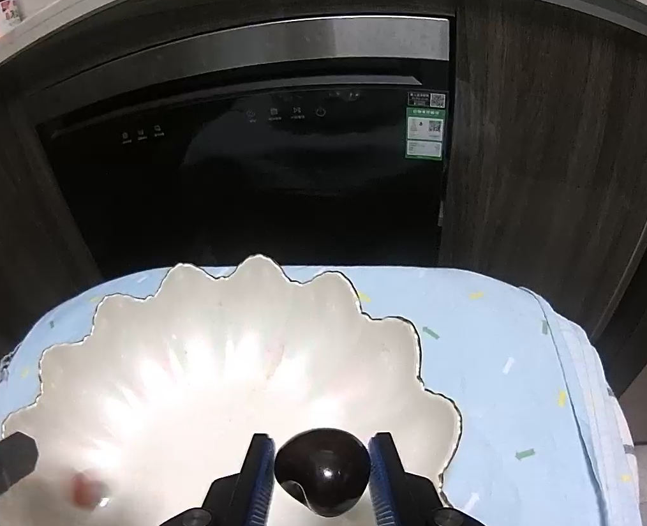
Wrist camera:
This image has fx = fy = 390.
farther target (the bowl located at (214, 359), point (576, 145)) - point (576, 145)
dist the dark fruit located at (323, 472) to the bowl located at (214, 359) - 20.1 centimeters
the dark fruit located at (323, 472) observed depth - 9.3 centimeters
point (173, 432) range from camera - 24.0 centimeters
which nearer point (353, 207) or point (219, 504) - point (219, 504)
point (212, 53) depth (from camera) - 39.1 centimeters
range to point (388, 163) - 45.8 centimeters
